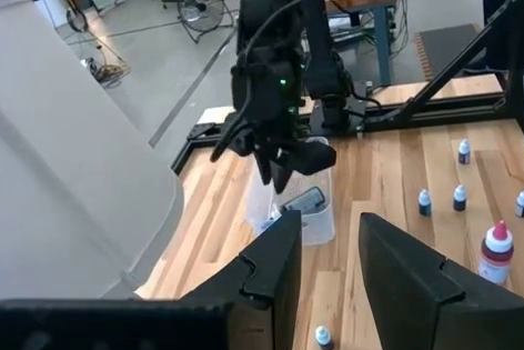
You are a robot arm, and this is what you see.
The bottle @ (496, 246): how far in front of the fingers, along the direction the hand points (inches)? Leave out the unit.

10.8

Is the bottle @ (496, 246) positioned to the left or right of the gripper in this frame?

right

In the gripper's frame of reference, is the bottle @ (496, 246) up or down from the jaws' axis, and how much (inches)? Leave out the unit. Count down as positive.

7.0

